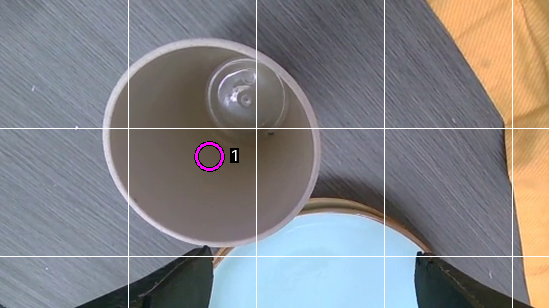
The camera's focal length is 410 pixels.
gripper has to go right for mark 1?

no

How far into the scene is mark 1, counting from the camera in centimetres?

24.7

